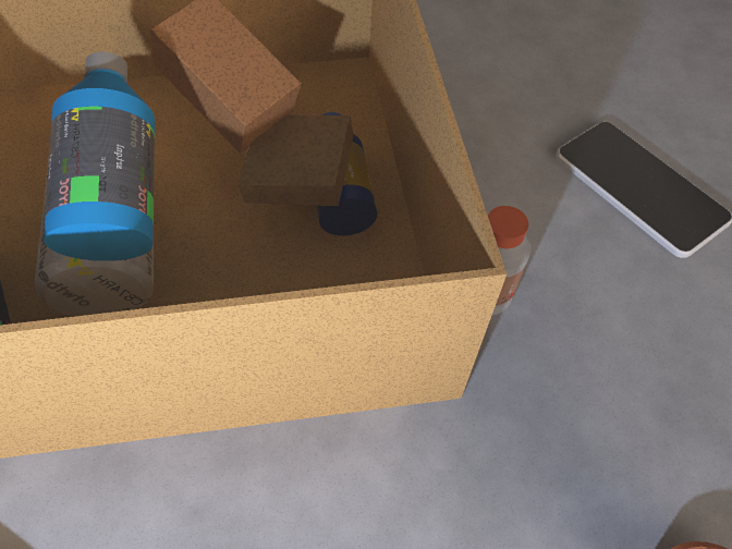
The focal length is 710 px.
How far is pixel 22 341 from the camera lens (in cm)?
38.1

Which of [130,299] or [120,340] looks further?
[130,299]

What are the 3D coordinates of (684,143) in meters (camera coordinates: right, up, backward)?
(0.310, 0.128, -0.707)

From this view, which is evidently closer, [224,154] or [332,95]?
[224,154]

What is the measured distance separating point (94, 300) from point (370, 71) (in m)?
0.379

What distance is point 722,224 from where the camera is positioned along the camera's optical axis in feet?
2.103

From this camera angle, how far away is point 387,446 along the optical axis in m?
0.523

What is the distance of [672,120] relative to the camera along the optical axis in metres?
0.725

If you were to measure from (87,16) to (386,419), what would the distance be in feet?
1.530

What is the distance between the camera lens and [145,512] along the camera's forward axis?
0.488 metres

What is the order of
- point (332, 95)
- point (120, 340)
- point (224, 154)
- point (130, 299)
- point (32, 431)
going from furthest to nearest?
point (332, 95) → point (224, 154) → point (130, 299) → point (32, 431) → point (120, 340)

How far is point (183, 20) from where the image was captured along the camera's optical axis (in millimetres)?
564

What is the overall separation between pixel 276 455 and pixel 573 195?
361 mm

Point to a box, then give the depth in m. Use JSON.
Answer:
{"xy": [223, 71], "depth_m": 0.559}

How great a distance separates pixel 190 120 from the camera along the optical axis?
69.6 cm

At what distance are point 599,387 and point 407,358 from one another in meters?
0.175

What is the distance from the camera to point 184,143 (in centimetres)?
67.9

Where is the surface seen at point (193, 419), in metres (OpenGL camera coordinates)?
(-0.123, -0.104, -0.502)
